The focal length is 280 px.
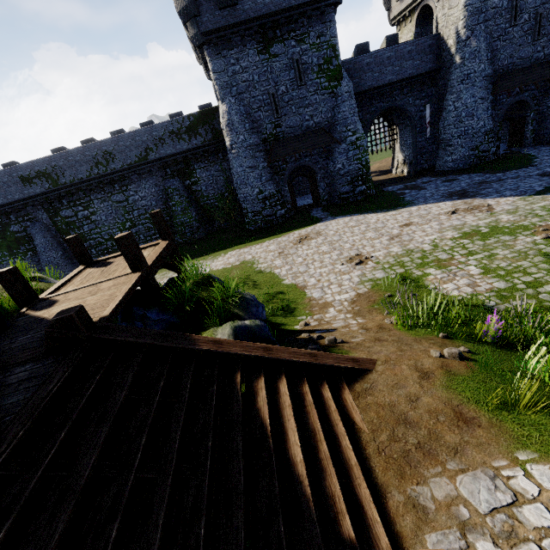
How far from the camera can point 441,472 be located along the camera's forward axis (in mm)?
3439

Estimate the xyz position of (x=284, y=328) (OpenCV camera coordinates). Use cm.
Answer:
(32, 189, 970)

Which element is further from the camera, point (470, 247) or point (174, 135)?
point (174, 135)

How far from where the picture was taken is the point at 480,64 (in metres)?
22.0

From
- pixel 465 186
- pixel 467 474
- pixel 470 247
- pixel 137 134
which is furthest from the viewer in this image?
pixel 137 134

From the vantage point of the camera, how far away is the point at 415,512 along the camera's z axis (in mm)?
3127

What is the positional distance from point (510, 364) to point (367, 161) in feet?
72.9

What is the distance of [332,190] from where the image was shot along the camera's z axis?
25047mm

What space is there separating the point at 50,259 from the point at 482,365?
107ft

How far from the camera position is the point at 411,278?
424 inches

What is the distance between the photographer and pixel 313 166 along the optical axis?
2392cm

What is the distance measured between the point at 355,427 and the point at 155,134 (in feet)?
88.3

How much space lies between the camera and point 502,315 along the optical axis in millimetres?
7336

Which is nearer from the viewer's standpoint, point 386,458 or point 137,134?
point 386,458

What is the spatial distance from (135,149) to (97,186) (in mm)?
5102

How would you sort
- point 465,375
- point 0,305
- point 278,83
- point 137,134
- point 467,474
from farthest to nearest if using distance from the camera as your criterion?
point 137,134 > point 278,83 > point 0,305 > point 465,375 > point 467,474

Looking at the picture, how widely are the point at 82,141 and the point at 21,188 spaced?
7027mm

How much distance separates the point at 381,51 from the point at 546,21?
1268 cm

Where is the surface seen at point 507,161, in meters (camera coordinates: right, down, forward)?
(19.42, -9.44, 22.97)

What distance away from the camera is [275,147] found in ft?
74.1

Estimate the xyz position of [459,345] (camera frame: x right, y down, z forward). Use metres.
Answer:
(4.24, 1.61, 6.32)

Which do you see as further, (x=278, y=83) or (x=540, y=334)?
(x=278, y=83)

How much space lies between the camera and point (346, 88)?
72.0ft
